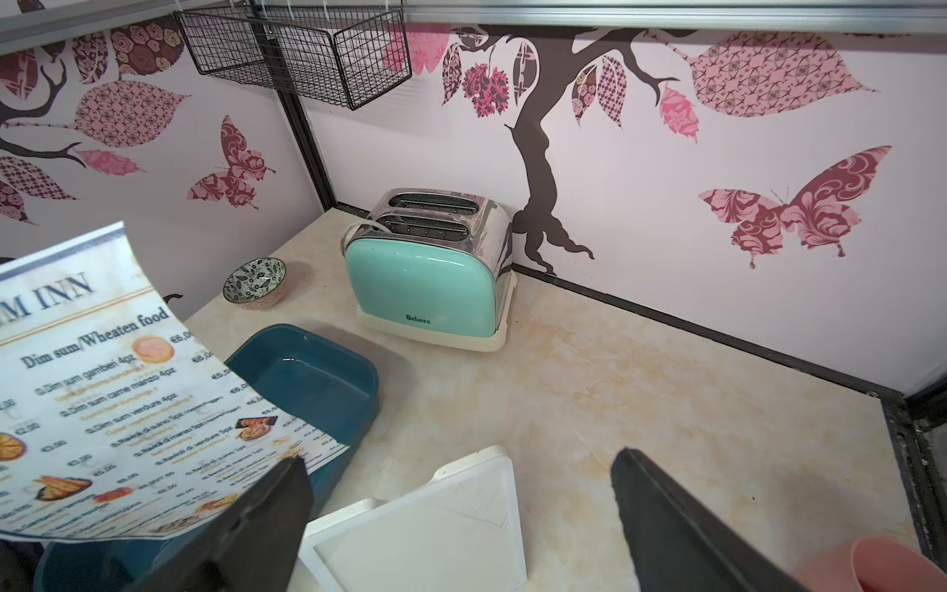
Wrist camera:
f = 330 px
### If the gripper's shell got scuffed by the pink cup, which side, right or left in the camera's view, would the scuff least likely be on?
left

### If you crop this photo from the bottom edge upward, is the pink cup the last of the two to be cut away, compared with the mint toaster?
no

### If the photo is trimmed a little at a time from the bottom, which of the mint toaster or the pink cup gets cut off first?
the pink cup

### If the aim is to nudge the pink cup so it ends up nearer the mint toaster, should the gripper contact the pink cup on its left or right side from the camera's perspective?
right

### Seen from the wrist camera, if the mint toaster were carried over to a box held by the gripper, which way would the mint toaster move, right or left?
right

